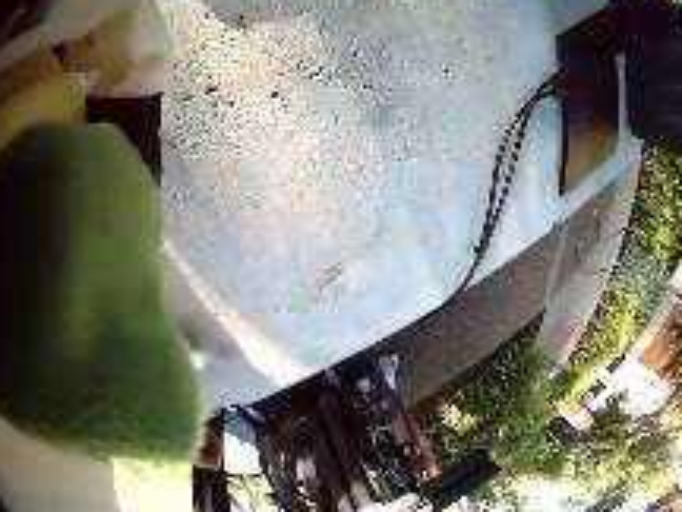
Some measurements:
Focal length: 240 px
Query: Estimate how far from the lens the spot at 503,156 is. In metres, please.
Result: 0.216
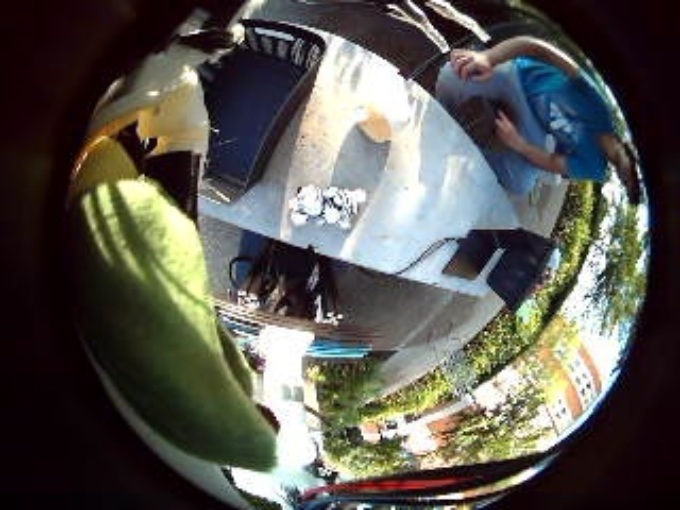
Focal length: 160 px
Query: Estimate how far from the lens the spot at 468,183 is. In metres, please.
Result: 0.509
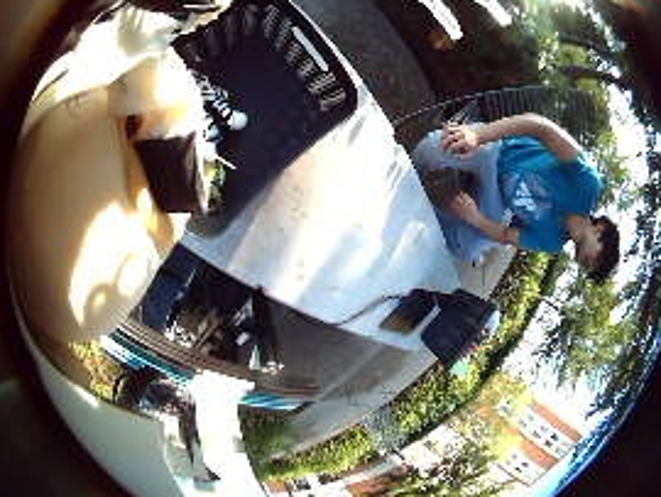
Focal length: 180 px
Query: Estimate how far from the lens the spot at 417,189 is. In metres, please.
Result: 0.579
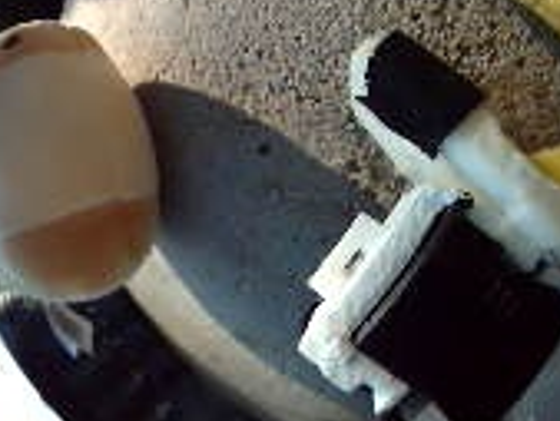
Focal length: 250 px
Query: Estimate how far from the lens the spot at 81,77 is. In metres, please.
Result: 0.064
